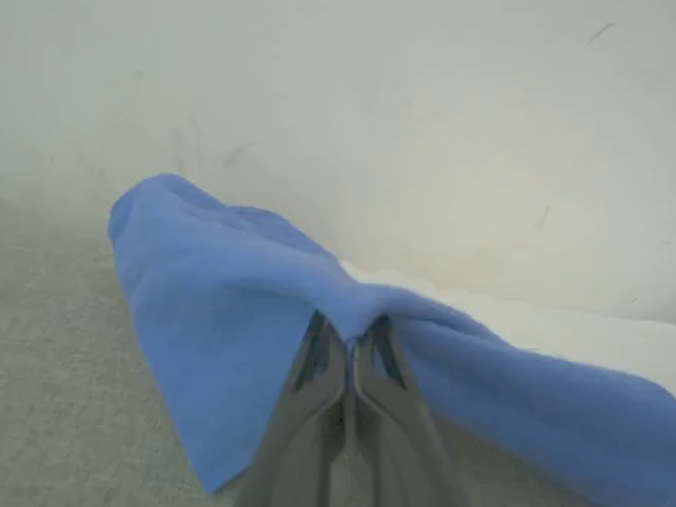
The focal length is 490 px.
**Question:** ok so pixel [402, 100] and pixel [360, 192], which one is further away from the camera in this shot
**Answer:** Pixel [360, 192] is more distant.

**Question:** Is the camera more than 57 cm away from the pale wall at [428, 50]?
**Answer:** No.

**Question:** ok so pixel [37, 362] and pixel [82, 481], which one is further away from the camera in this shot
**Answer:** Pixel [37, 362] lies farther out.

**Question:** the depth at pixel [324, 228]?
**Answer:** That's 37.8 cm.

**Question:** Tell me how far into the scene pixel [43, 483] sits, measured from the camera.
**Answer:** I'd say 15.7 cm.

